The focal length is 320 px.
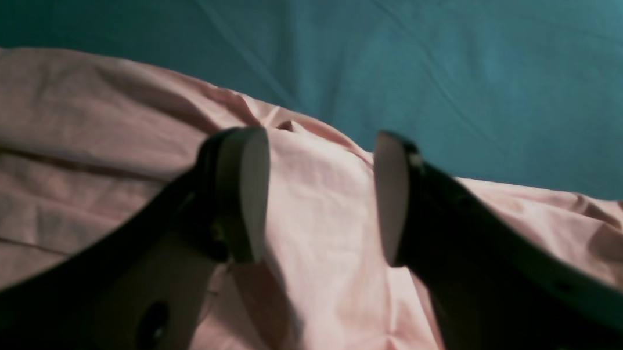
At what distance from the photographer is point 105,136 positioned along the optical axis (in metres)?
0.259

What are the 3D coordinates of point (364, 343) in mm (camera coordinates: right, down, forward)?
(33, 105, 198)

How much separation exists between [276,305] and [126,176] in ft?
0.515

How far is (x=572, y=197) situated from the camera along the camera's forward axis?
0.233 m

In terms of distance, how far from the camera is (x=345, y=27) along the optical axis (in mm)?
310

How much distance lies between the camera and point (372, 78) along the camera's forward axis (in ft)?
0.954

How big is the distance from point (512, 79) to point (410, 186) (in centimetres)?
28.3

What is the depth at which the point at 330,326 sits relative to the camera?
0.188 m

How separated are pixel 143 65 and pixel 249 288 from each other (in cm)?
21.1

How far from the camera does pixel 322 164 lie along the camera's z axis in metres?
0.208

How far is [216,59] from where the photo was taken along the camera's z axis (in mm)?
301

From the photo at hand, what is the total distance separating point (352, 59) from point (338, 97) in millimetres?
44

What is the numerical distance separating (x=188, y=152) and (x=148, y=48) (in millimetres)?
133

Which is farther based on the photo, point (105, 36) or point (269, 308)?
point (105, 36)

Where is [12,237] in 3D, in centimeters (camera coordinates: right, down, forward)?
(-22.4, 4.7, 24.2)

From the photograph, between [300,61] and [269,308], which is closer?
[269,308]

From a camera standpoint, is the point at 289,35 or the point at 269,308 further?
the point at 289,35

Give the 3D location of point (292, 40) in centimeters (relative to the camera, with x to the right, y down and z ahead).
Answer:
(-1.8, -13.1, 30.5)

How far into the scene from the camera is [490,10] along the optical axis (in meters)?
0.321

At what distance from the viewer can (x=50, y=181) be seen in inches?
10.01

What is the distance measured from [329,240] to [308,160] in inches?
2.07
